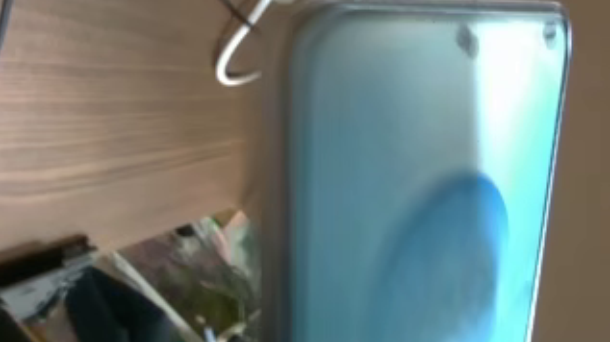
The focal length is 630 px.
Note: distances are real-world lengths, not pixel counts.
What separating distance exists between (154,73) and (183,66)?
3.1cm

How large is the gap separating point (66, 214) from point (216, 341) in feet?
5.536

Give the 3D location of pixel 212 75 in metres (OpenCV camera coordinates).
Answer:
(-0.082, -0.086, 0.584)

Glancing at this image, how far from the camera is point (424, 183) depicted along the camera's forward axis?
88 mm

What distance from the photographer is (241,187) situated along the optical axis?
0.934 m

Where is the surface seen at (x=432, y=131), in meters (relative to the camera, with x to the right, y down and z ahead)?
(0.018, -0.005, 0.087)

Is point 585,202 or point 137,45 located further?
point 585,202

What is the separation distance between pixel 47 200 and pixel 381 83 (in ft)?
1.653

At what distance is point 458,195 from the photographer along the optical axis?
0.314ft

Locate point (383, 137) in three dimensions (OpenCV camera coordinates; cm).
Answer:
(1.0, -0.4, 8.1)

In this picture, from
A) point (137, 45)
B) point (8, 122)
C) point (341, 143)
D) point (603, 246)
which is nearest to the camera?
point (341, 143)

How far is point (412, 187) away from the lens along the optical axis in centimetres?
8.7

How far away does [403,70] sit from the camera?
0.265 feet

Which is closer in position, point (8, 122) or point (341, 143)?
point (341, 143)

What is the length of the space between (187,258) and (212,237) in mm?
128

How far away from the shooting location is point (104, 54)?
0.437 meters

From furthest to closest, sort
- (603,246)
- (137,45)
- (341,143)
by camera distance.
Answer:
(603,246), (137,45), (341,143)

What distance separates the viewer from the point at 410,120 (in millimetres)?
84

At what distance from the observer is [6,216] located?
1.648ft

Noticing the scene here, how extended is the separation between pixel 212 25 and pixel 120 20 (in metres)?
0.106

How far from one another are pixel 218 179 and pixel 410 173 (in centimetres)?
74.7

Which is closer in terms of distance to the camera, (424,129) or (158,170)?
(424,129)

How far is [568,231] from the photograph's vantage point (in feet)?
2.709
